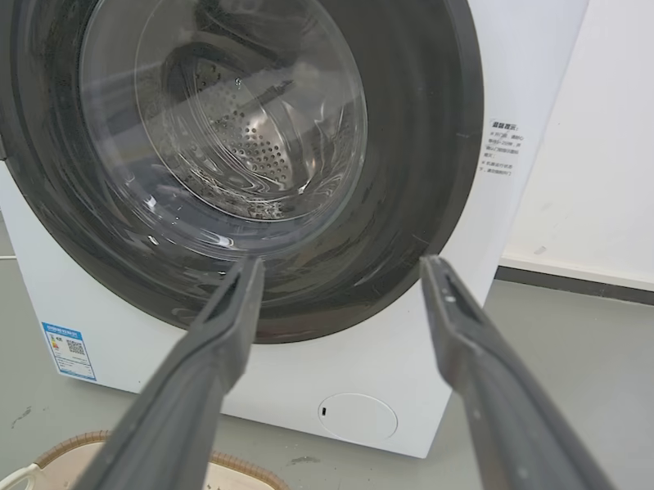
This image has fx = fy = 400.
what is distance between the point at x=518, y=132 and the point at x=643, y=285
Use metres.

0.926 m

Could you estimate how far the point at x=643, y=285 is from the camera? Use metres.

0.993 m

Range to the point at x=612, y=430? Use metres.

0.688 m

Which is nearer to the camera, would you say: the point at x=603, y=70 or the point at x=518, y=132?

The point at x=518, y=132

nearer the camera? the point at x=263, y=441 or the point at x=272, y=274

The point at x=272, y=274

